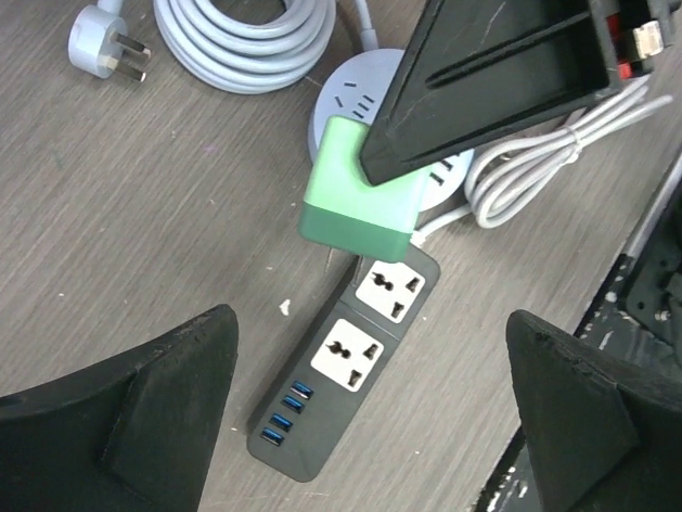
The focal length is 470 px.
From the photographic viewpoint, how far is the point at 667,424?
62 mm

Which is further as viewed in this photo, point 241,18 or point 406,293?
point 241,18

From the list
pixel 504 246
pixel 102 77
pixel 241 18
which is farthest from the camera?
pixel 504 246

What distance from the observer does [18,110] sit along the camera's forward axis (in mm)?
289

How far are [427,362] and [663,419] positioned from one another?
268 millimetres

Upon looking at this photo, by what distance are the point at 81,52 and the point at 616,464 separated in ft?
1.009

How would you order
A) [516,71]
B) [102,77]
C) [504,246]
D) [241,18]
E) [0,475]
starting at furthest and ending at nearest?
[504,246], [241,18], [102,77], [516,71], [0,475]

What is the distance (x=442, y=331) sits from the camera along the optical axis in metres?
0.328

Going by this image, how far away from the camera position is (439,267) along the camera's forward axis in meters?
0.330

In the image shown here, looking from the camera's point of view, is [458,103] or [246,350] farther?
[246,350]

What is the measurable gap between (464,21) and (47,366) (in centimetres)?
28.8

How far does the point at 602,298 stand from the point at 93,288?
35.9 cm

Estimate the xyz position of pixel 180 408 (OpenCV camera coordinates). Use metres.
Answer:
(-0.036, 0.034, 0.108)

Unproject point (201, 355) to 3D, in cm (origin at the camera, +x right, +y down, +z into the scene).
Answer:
(-3.5, 2.5, 12.0)

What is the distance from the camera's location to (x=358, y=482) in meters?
0.314

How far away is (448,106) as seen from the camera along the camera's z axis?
147 millimetres

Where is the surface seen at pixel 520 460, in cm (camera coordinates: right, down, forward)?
(13.3, 15.1, 33.4)

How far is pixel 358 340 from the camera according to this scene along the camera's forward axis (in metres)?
0.287

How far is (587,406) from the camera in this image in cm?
8.7

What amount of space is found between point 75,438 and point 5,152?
0.915ft

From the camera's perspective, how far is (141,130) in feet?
0.984

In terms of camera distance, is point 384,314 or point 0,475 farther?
point 384,314
